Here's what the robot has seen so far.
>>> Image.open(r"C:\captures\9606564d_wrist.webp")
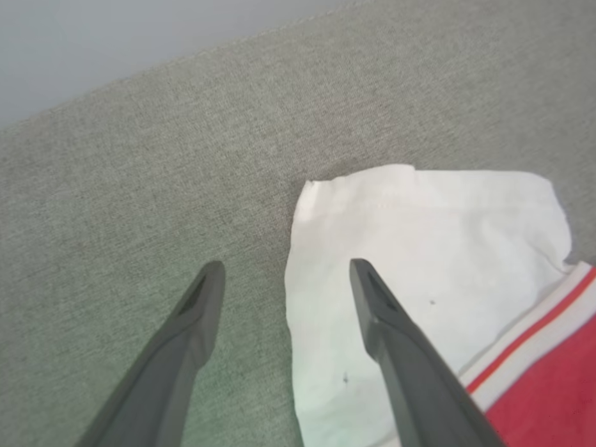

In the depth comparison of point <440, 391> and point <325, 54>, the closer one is point <440, 391>.
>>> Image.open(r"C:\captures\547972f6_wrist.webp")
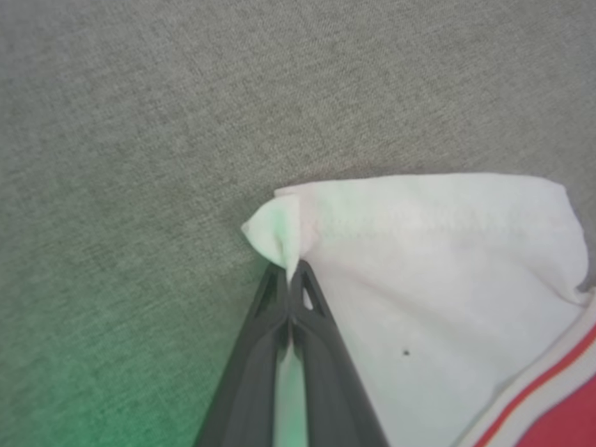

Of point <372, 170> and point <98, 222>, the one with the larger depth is point <372, 170>.
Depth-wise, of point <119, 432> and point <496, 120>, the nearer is point <119, 432>.
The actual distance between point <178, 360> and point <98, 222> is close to 5 cm.
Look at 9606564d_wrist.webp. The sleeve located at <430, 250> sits 17 cm from the camera.
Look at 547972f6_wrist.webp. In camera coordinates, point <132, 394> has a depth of 10 cm.
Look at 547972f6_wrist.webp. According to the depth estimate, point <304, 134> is 11 cm from the camera.
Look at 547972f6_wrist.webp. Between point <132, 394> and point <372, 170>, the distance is 11 cm.
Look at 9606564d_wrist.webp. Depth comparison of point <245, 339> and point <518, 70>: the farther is point <518, 70>.
